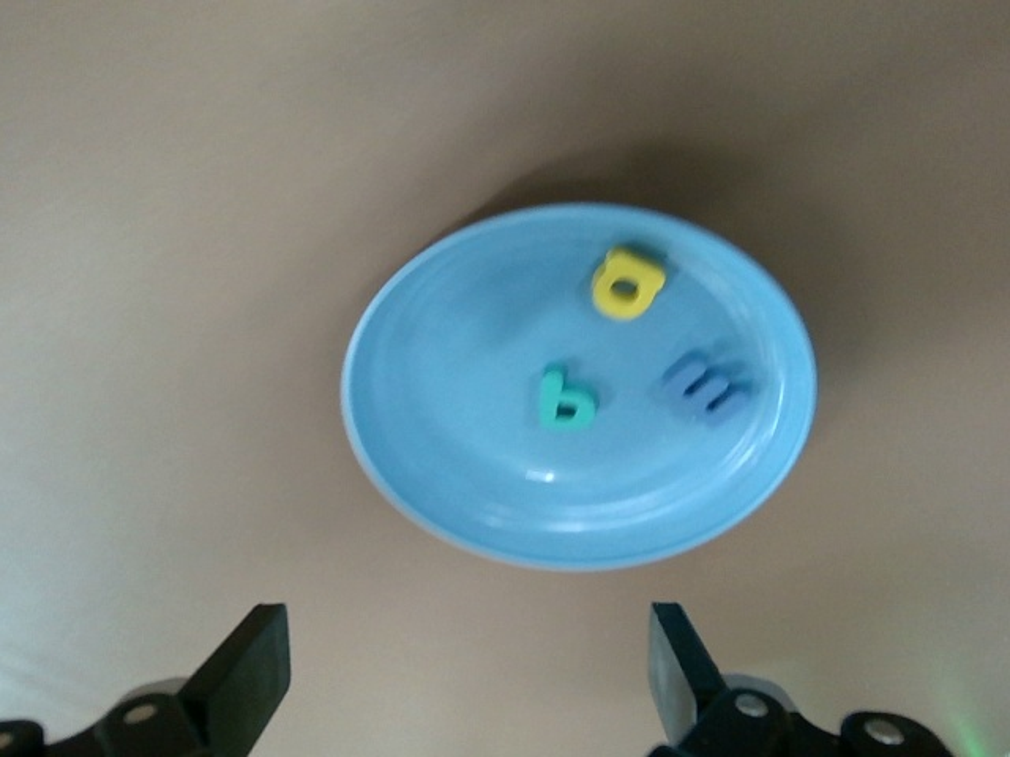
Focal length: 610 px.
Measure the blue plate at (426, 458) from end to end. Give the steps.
True span ~ 18.9 cm
Opposite edges: (341, 387), (815, 387)
Span in pixels = 815 - 341 = 474 px
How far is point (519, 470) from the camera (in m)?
0.30
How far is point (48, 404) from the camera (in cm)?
30.3
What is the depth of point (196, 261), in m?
0.25
